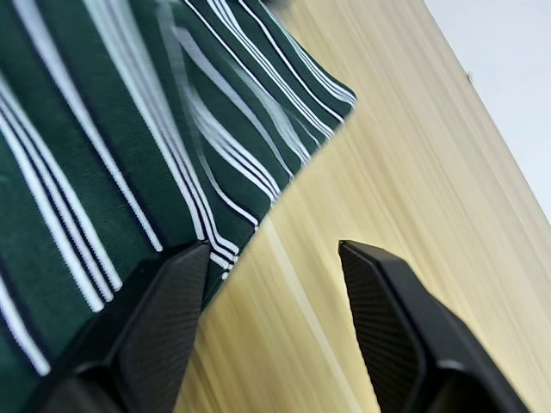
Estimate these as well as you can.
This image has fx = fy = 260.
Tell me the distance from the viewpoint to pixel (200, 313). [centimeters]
about 9.4 cm
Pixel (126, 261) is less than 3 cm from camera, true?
no
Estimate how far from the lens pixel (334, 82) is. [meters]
about 0.190 m
